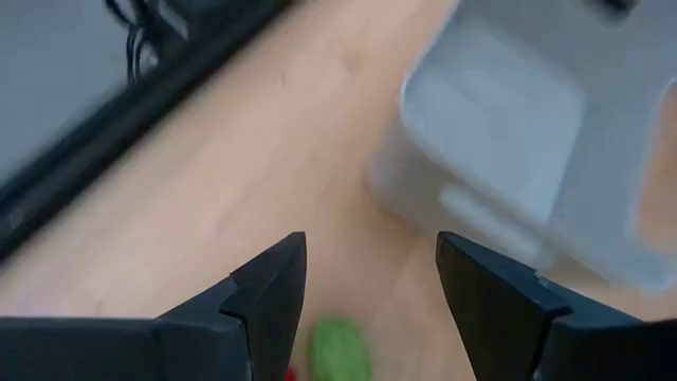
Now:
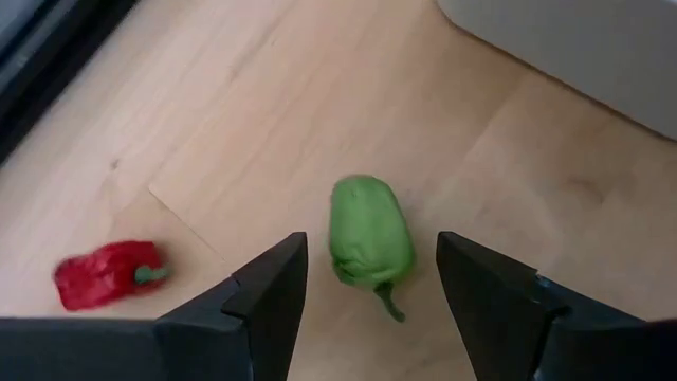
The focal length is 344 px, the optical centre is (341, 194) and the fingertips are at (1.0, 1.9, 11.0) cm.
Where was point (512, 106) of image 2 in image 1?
[414, 260]
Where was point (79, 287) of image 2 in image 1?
out of view
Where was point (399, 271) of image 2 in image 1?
out of view
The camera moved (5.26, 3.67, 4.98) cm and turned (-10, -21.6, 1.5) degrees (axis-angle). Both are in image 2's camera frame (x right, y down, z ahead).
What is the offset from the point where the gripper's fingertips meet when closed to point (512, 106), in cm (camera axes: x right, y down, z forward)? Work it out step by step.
Same point in image 1: (414, 260)
Lens distortion: small
Without the rotation = (414, 260) rotated by (10, 21.6, -1.5) degrees = (568, 200)
Shift in y = 200 - 106 = 94 px
Pixels from centre = 200 - 194 = 6 px
Depth = (focal length × move down - pixels from centre × move ahead) / shift = (344 × 3.67 - 6 × 4.98) / 94 = (1262.48 - 29.88) / 94 = 1232.6 / 94 = 13.1 cm
Right of the camera = (x - centre x) × depth / focal length = (512 - 341) × 13.1 / 344 = 6.5 cm
Down from the camera = (y - centre y) × depth / focal length = (106 - 194) × 13.1 / 344 = -3.4 cm
Offset = (right, down, depth) - fingertips = (6.5, -3.4, 13.1) - (1.0, 1.9, 11.0) = (5.5, -5.3, 2.1) cm
If I closed now, would that point be between the fingertips? no
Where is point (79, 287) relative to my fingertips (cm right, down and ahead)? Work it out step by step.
Same point in image 1: out of view, so can't triangulate
Depth by eye ≈ 11.8 cm
Right of the camera = (x - centre x) × depth / focal length = (79 - 341) × 11.8 / 344 = -9.0 cm
Down from the camera = (y - centre y) × depth / focal length = (287 - 194) × 11.8 / 344 = 3.2 cm
Offset = (right, down, depth) - fingertips = (-9.0, 3.2, 11.8) - (1.0, 1.9, 11.0) = (-10.0, 1.3, 0.8) cm
If I closed now, would that point be between the fingertips? no
